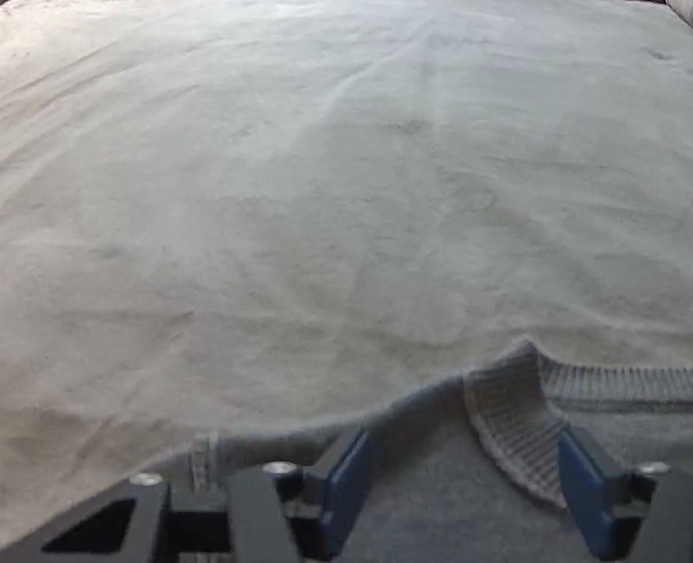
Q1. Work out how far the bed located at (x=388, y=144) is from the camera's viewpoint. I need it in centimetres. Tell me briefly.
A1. Its depth is about 40.2 cm.

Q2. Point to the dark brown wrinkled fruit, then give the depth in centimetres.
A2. I can't see the dark brown wrinkled fruit here.

